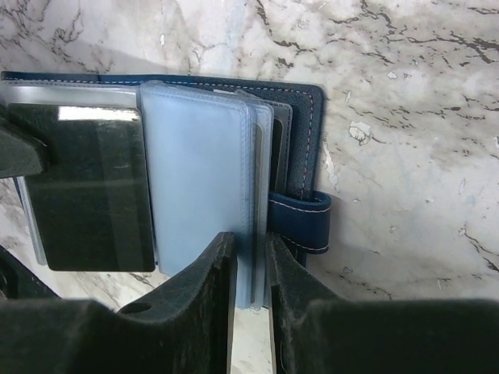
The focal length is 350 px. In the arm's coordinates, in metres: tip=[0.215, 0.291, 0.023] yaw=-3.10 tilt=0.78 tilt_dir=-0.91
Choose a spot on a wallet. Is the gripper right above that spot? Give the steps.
Wallet: at (297, 205)
Going straight down, the gripper lands at: (251, 239)
Offset right in the picture ≈ 0.022 m
Offset up in the picture ≈ 0.018 m
Picture right, in the arm's axes = (cos(yaw), sin(yaw)) = (cos(-3.10), sin(-3.10)) = (-0.999, -0.042)
Picture up, in the arm's axes = (-sin(yaw), cos(yaw)) = (0.042, -0.999)
Move = offset right × picture right + offset up × picture up = 0.022 × (-0.999, -0.042) + 0.018 × (0.042, -0.999) = (-0.021, -0.019) m
New position = tip + move = (0.215, 0.291) + (-0.021, -0.019) = (0.194, 0.272) m
Length of the move = √((-0.021)² + (-0.019)²) = 0.028 m
Lined up (within 0.02 m)? 0.028 ≥ 0.02, so no
